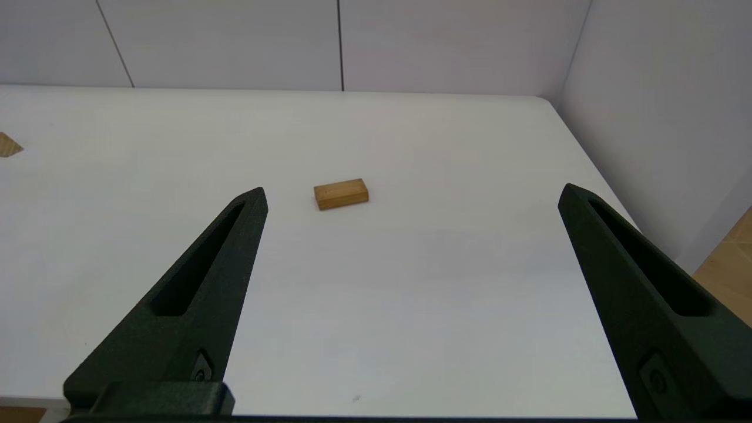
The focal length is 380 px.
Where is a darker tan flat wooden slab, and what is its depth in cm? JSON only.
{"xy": [341, 194], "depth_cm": 44.7}
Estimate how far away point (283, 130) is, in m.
0.59
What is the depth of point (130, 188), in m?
0.48
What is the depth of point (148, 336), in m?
0.07
